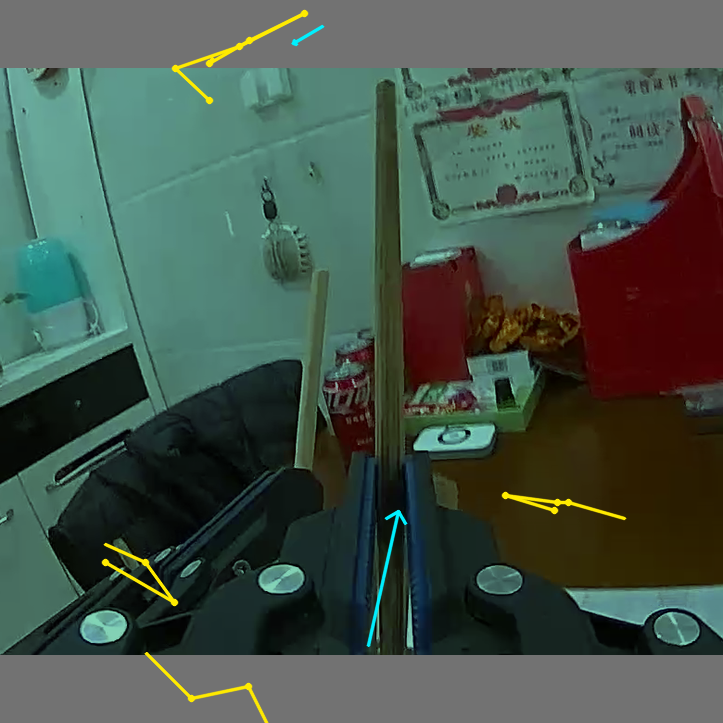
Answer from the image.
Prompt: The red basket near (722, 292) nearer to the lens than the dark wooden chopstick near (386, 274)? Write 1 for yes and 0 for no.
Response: 0

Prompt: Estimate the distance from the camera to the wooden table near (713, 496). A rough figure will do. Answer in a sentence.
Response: The wooden table near (713, 496) has a depth from the camera of 0.45 m.

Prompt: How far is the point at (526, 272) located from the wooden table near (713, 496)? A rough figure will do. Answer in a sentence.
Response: distance from the point at (526, 272) to the wooden table near (713, 496) is roughly 0.54 m

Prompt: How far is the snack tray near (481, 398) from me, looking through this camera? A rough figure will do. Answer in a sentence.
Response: The distance from the camera to the snack tray near (481, 398) comes out to 0.78 m.

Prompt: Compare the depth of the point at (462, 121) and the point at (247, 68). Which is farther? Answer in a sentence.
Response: When the point at (462, 121) and the point at (247, 68) are compared by camera distance, the farther is the point at (247, 68).

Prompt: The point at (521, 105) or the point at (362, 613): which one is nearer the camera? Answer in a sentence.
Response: Out of the point at (521, 105) and the point at (362, 613), closest to the camera is the point at (362, 613).

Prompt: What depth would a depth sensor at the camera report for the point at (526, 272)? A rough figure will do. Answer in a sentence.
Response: The depth of the point at (526, 272) is 0.91 m.

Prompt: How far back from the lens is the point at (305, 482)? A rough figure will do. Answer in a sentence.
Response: The point at (305, 482) appears at a camera distance of 0.17 m.

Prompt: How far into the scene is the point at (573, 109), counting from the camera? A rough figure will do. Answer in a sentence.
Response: Looking through the camera, the point at (573, 109) is about 0.78 m away.

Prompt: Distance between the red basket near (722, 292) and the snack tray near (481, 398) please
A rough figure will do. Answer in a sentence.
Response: The distance from the red basket near (722, 292) to the snack tray near (481, 398) is 0.35 m.

